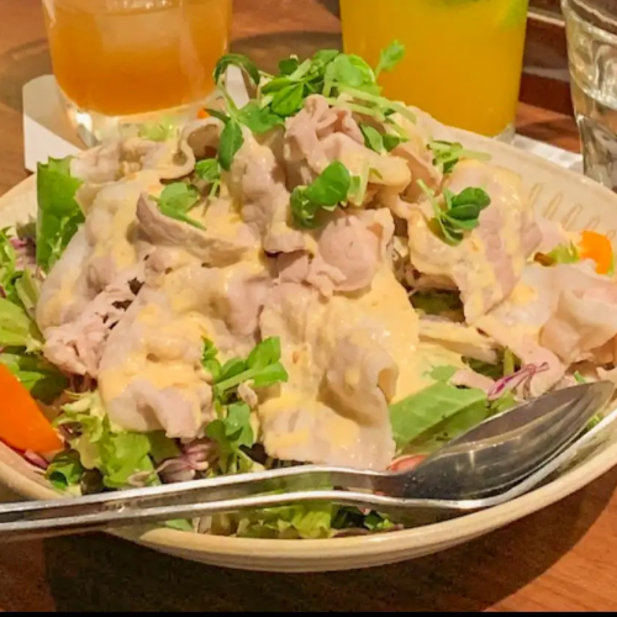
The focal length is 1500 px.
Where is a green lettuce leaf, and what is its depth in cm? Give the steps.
Position in the image: (56, 210)
Edges: (48, 270), (59, 159)
Size in pixels = sqrt((59 - 48)^2 + (270 - 159)^2) = 112 px
Physical size: about 4.2 cm
Distance from the camera = focal length * physical size / size in pixels = 1500 * 4.2 / 112 = 56.2 cm
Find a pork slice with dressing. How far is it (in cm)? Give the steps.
Position in the image: (339, 372)
Edges: (317, 460), (384, 268)
Size in pixels = sqrt((384 - 317)^2 + (460 - 268)^2) = 203 px
Physical size: about 6.6 cm
Distance from the camera = focal length * physical size / size in pixels = 1500 * 6.6 / 203 = 48.8 cm
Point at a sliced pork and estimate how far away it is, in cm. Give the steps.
Position in the image: (483, 244)
Edges: (467, 320), (500, 168)
Size in pixels = sqrt((500 - 467)^2 + (320 - 168)^2) = 156 px
Physical size: about 5.4 cm
Distance from the camera = focal length * physical size / size in pixels = 1500 * 5.4 / 156 = 51.9 cm
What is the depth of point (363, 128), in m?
0.517
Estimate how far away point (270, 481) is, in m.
0.454
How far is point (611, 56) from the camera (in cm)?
69.2
